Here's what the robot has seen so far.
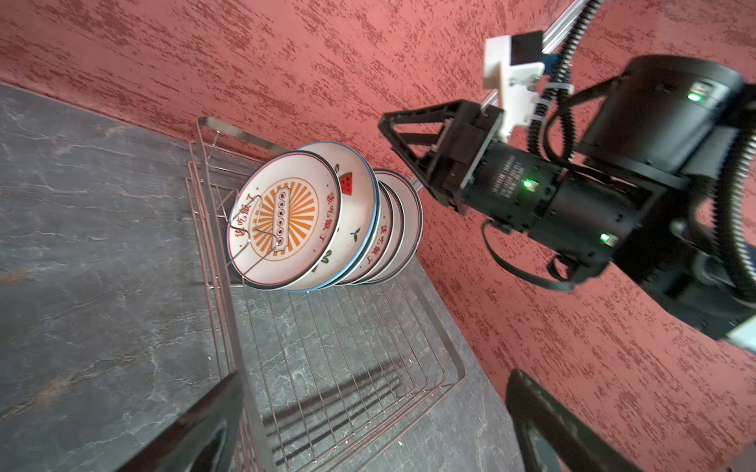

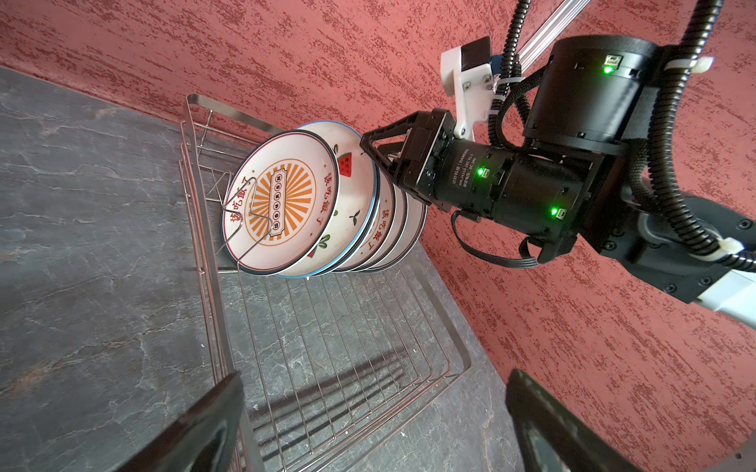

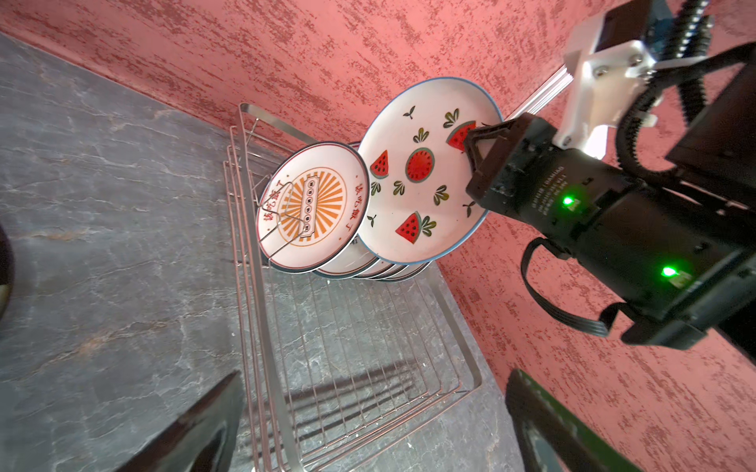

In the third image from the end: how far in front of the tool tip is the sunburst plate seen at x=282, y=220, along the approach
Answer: About 266 mm.
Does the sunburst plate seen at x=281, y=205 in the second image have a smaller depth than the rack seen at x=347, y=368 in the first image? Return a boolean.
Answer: True
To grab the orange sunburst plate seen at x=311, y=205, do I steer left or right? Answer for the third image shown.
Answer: Left.
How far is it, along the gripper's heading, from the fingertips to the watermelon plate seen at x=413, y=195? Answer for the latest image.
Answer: About 247 mm.
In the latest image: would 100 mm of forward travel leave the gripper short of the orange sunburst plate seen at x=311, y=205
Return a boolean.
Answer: True
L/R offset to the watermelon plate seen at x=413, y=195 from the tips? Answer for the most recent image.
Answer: 50 mm to the right.
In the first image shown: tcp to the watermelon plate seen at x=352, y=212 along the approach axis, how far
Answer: About 264 mm.
